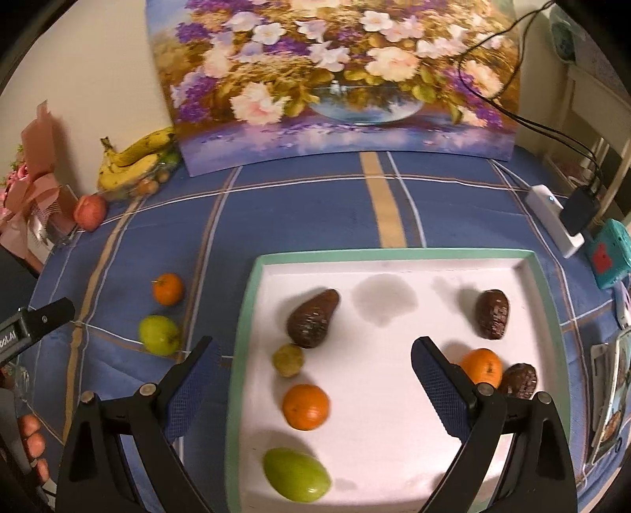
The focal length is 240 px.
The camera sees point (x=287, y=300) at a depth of 22.1cm.
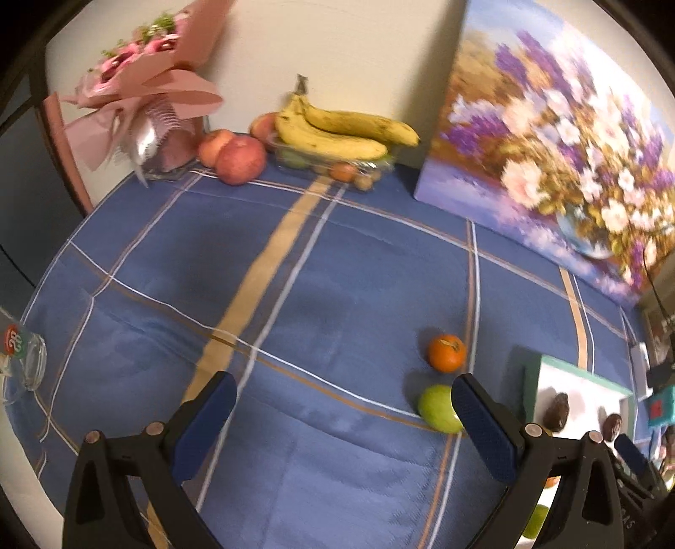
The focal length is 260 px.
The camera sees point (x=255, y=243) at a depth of 28.1cm.
